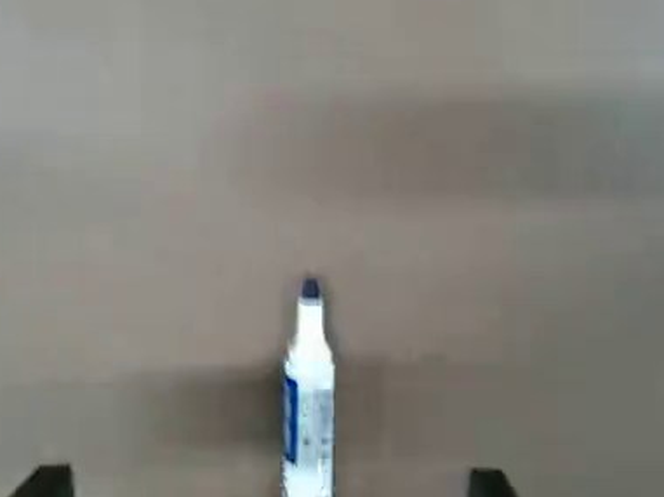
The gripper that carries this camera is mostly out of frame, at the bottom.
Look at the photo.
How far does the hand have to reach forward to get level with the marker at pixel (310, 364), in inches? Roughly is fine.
2 inches
